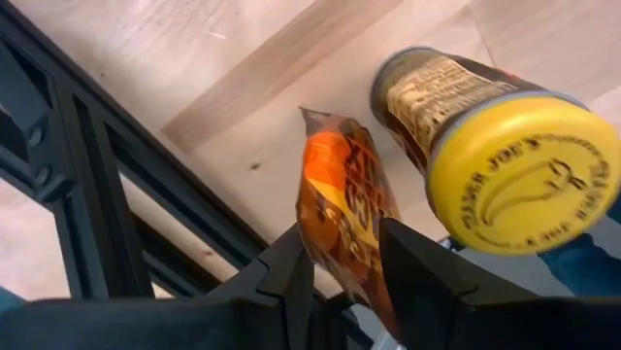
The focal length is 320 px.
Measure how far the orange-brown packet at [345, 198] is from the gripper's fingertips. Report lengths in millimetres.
12 mm in a straight line.

